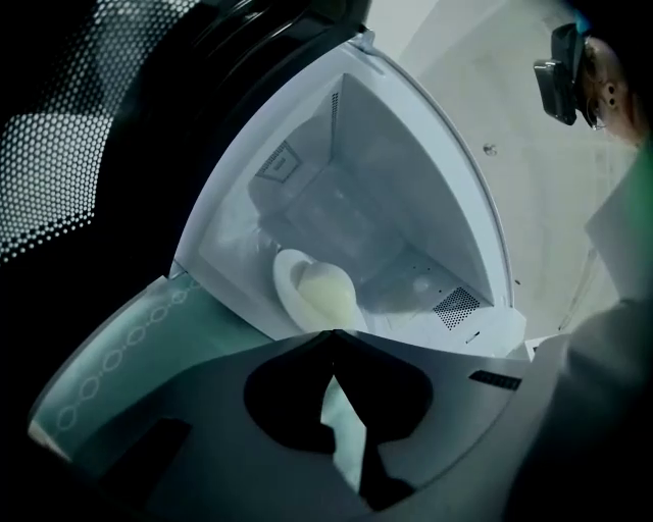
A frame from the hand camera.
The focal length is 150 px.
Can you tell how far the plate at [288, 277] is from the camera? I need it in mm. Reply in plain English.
Around 156 mm.

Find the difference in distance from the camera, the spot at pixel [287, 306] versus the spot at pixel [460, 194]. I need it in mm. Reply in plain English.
Estimated 48 mm.

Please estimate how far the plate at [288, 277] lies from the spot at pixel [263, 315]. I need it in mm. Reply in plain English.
roughly 44 mm

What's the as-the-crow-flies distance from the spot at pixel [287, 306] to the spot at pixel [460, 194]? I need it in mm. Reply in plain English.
The distance is about 178 mm.

